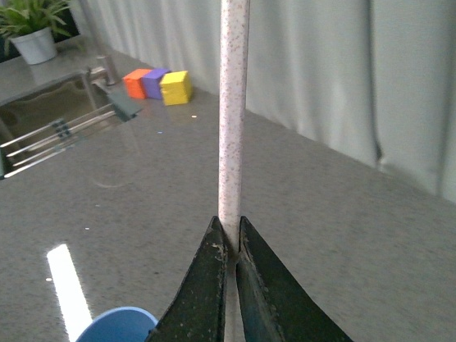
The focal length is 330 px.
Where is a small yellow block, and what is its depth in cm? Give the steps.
Pixel: (175, 87)
Edges: (173, 72), (179, 103)
Size in the image = √((179 - 173)² + (103 - 72)²) = 32 px
Real size ≈ 8.1 cm
Distance = focal length × real size / size in the image = 330 × 8.1 / 32 = 83.5 cm
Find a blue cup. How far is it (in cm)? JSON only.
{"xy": [125, 326], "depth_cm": 26.3}
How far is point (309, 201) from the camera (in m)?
0.453
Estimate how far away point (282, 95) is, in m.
0.592
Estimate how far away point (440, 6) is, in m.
0.326
